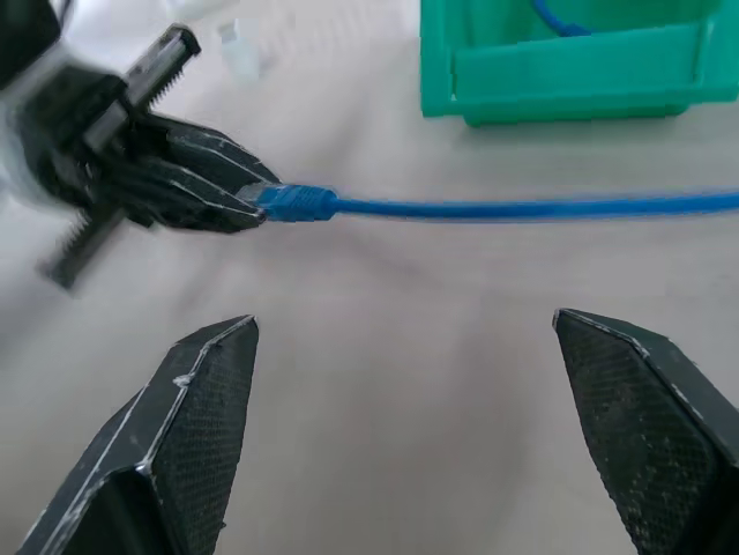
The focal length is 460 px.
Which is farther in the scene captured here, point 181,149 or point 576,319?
point 181,149

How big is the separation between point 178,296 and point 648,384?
7.91 inches

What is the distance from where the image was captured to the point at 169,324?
0.691 feet

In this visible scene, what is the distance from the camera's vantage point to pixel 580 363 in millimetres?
91

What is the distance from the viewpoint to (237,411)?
0.287 ft

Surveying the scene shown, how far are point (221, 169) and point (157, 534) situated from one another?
13.6 centimetres

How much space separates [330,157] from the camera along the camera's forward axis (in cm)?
24.6

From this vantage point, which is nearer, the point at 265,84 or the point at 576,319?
the point at 576,319

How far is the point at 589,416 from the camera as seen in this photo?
0.09 m

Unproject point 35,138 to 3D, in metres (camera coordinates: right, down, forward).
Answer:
(-0.114, -0.049, 0.158)

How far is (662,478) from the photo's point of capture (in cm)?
6.6

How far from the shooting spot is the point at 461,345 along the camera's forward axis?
0.15m

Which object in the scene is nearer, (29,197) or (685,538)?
(685,538)

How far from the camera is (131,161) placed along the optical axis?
171 millimetres

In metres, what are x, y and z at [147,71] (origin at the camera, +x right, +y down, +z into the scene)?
(-0.083, -0.080, 0.176)

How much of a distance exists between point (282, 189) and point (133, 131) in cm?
7.1

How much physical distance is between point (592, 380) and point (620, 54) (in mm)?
145
